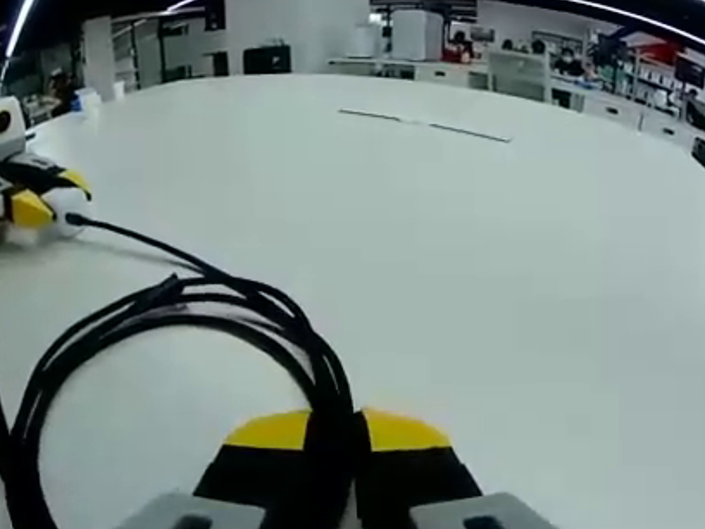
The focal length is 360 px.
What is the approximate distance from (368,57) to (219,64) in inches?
74.08

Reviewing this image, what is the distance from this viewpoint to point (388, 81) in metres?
1.046

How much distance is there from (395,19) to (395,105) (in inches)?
87.28

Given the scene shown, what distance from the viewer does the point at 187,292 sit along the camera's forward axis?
0.189 meters

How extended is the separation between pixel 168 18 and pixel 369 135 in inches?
279.11

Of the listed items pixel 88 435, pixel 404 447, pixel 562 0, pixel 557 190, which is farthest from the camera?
pixel 562 0

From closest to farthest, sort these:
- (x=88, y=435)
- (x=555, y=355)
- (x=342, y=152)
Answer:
(x=88, y=435), (x=555, y=355), (x=342, y=152)

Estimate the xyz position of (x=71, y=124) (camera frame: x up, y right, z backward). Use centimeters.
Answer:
(46.5, -93.5, -88.0)

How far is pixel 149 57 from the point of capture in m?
5.193

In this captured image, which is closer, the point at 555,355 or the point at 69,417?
the point at 69,417

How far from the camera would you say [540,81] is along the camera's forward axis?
1.626m

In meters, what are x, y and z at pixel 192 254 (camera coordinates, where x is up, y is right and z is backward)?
(0.006, -0.106, -0.225)

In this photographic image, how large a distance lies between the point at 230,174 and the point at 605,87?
604.3cm

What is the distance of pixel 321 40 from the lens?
2.821 metres

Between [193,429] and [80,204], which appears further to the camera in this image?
[80,204]

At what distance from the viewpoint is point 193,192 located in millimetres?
313

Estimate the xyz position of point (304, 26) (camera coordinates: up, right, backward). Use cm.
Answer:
(203.2, -39.0, -261.1)

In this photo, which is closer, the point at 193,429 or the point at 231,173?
the point at 193,429

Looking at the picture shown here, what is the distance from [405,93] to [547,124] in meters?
0.358

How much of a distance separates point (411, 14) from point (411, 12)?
14 millimetres

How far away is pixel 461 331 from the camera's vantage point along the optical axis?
17.0 centimetres

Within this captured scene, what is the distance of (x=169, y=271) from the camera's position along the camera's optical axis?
20.8 centimetres

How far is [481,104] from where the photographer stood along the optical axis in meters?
0.750
